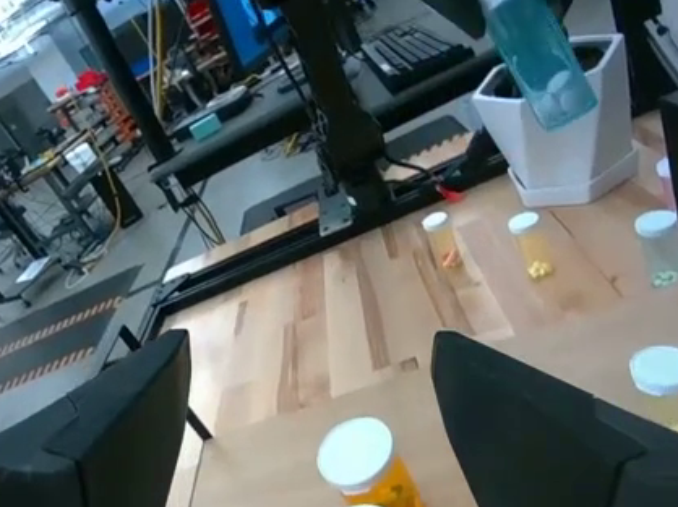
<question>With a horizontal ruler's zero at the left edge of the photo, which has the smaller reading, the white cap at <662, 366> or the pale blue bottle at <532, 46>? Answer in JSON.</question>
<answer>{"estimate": "the pale blue bottle"}</answer>
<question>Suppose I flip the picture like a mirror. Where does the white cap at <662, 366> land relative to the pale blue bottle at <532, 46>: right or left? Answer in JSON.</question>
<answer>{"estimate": "left"}</answer>
